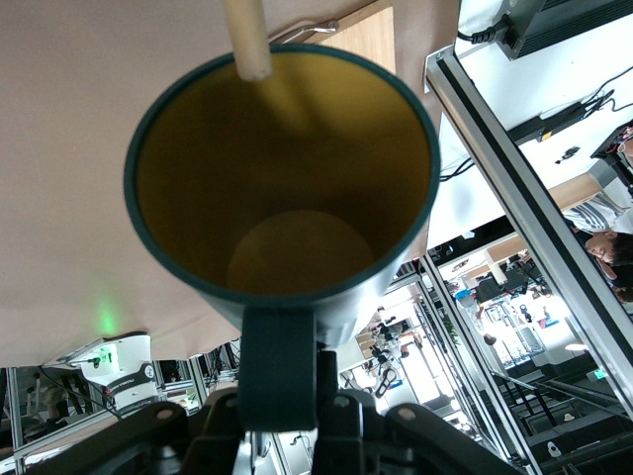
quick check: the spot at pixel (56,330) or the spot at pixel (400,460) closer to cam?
The spot at pixel (400,460)
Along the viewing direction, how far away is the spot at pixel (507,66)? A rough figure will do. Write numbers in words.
Six hundred thirty-one millimetres
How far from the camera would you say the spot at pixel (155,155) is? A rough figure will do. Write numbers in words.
One hundred eleven millimetres
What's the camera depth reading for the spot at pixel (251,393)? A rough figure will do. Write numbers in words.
Ninety-three millimetres
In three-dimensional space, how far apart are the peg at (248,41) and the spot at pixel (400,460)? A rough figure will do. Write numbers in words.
One hundred twenty millimetres
